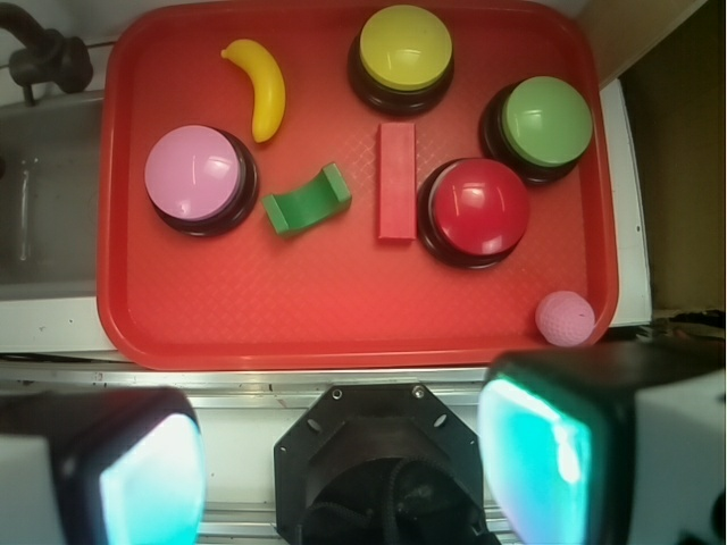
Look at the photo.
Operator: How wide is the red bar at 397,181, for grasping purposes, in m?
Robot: 0.028 meters
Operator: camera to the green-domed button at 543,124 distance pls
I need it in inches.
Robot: 10.7 inches
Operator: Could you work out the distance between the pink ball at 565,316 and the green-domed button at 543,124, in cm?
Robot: 14.5 centimeters
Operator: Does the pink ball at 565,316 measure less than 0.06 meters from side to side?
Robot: yes
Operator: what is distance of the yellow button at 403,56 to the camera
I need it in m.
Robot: 0.274 meters
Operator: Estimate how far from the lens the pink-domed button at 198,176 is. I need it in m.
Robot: 0.270 meters
